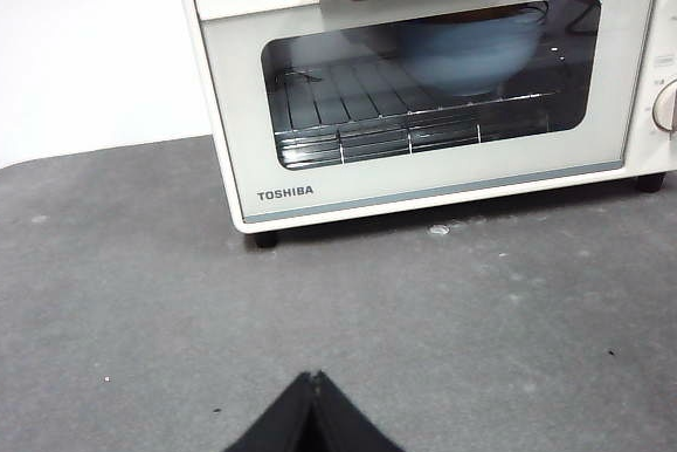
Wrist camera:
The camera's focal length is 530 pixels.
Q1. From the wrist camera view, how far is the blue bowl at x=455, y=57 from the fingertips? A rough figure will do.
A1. 0.31 meters

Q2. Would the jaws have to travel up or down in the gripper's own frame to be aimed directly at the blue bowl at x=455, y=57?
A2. up

